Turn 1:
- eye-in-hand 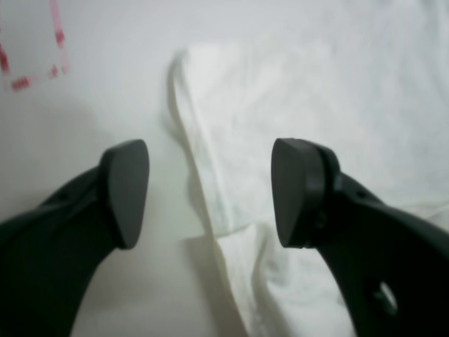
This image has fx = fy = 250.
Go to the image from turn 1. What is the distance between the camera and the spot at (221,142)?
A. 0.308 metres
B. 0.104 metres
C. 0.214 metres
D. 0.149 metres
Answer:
C
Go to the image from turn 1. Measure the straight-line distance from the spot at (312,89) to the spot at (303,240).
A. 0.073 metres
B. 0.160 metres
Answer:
B
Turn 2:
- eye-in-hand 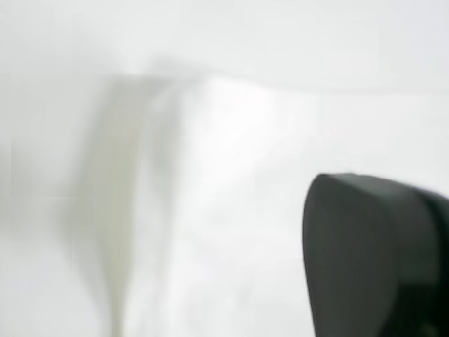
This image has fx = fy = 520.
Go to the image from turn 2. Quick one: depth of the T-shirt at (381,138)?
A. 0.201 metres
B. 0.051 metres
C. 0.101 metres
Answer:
A
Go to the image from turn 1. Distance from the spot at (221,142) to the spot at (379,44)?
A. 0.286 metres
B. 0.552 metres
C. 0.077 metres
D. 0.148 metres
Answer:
D
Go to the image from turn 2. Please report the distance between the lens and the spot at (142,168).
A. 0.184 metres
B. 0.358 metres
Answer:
A
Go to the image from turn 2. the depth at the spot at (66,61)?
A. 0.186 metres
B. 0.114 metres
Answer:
A
